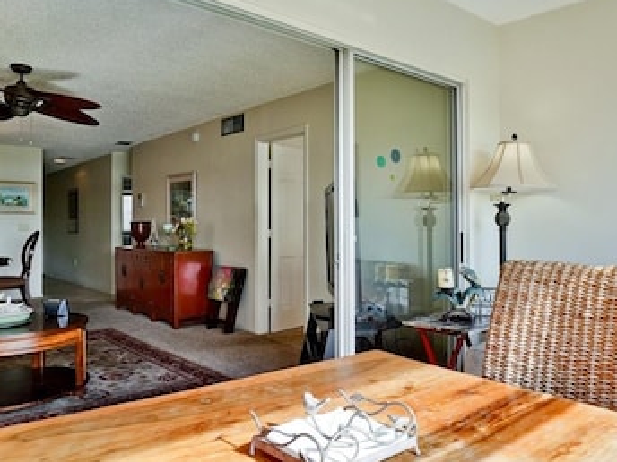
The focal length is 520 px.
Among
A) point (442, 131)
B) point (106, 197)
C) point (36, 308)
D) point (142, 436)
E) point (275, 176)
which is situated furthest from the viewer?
point (106, 197)

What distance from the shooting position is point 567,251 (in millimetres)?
3173

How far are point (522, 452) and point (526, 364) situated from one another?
58 centimetres

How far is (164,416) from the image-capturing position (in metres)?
1.10

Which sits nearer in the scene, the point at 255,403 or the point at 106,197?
the point at 255,403

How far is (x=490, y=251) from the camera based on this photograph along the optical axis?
3.50 m

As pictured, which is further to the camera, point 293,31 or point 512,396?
point 293,31

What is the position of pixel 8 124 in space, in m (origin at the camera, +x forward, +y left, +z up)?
(6.50, 3.33, 1.22)

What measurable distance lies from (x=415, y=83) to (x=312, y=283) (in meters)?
2.10

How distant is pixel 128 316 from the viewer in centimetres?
656

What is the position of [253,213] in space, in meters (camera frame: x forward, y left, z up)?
(5.38, 0.51, 0.18)

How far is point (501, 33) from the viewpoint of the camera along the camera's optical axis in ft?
11.6

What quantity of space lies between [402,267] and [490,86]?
1.45 metres

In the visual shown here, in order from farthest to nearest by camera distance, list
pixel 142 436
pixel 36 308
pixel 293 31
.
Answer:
pixel 36 308, pixel 293 31, pixel 142 436

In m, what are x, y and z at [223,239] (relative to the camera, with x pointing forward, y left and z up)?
(5.92, 0.89, -0.08)

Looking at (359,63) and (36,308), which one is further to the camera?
(36,308)

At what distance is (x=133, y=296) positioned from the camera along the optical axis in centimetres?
671

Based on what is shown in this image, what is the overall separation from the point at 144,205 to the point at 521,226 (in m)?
5.71

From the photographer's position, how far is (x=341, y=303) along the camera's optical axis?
2800 millimetres

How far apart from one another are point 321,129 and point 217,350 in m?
2.12

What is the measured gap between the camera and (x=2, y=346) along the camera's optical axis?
3125 mm

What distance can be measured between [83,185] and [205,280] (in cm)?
469

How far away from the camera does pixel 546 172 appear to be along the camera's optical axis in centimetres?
327
